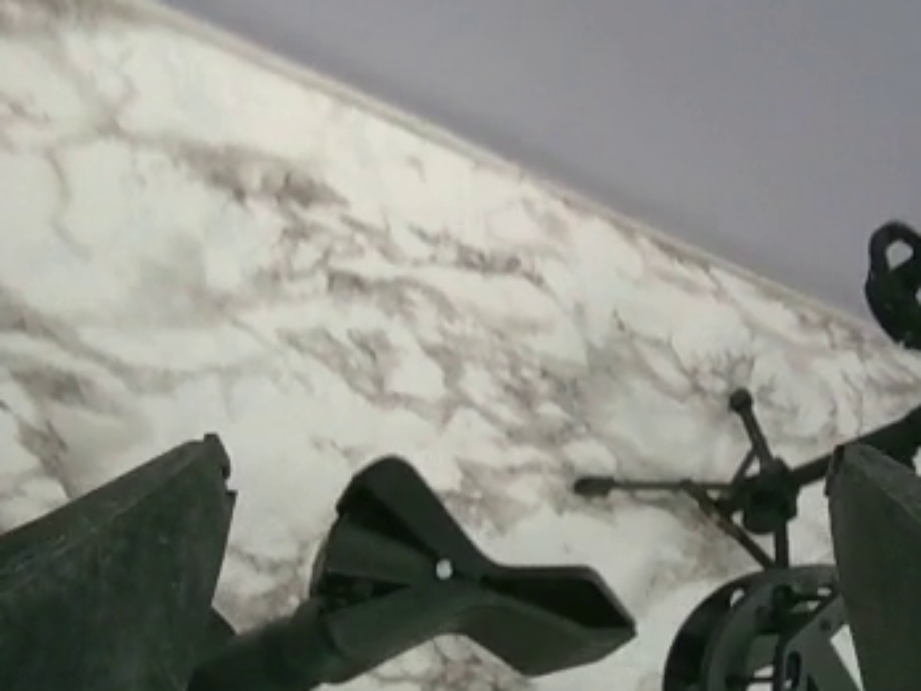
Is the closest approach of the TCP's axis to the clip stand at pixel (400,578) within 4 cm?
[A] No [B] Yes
[A] No
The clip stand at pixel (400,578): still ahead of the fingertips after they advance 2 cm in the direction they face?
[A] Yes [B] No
[A] Yes
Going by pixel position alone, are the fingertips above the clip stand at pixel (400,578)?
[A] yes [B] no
[A] yes
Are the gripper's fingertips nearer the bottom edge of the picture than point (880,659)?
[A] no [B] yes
[A] no
